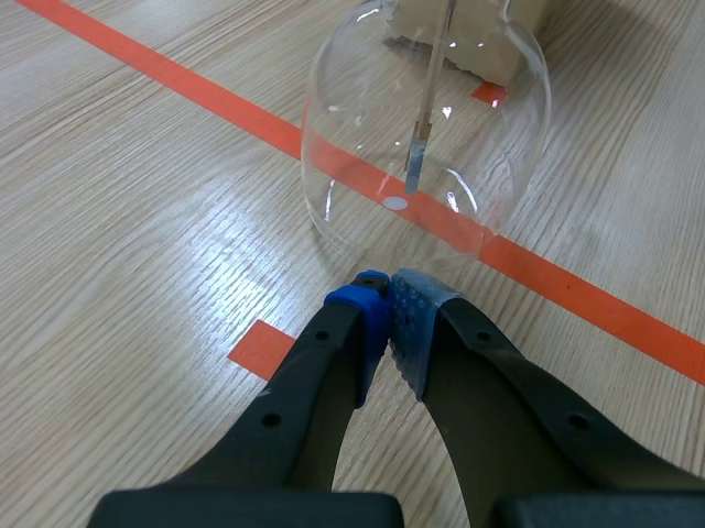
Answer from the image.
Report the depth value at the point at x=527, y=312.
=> 187 mm
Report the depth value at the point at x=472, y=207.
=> 216 mm
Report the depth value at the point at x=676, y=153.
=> 250 mm
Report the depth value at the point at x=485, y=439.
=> 95 mm
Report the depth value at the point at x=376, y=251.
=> 197 mm
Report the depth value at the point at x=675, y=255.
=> 209 mm
